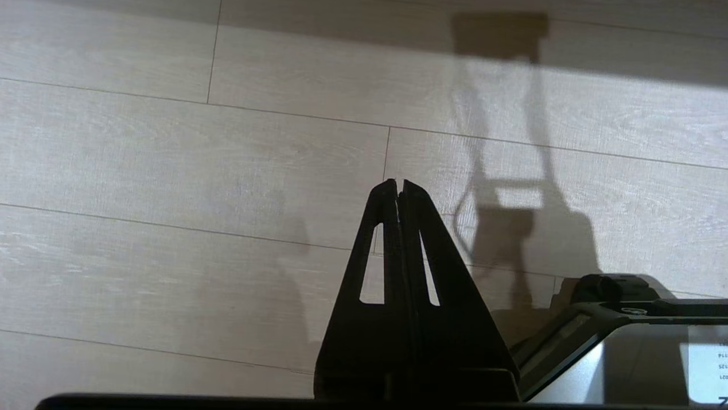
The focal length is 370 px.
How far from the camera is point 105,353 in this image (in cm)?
59.0

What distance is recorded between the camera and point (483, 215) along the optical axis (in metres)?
0.577

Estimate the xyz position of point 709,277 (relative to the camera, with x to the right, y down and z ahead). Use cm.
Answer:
(53.4, 11.2, 56.8)

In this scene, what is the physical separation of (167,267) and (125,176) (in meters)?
0.160

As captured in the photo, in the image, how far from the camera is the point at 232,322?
584 mm

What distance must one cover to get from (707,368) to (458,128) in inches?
15.64

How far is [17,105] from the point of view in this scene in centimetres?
59.2

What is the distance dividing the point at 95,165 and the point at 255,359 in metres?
0.397

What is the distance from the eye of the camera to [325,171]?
58.2 centimetres

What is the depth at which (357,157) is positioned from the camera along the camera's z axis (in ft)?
1.906

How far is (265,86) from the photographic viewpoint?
0.584 meters

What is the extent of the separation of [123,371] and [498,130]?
0.702 metres

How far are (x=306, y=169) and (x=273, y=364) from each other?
309 mm

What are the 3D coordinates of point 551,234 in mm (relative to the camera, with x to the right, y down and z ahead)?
(290, 46, 575)

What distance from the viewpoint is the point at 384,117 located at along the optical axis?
58.0 centimetres

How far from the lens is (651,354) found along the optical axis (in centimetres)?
32.7

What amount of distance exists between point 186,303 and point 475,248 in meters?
0.461

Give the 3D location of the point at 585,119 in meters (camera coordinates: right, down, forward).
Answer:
(0.342, -0.132, 0.572)
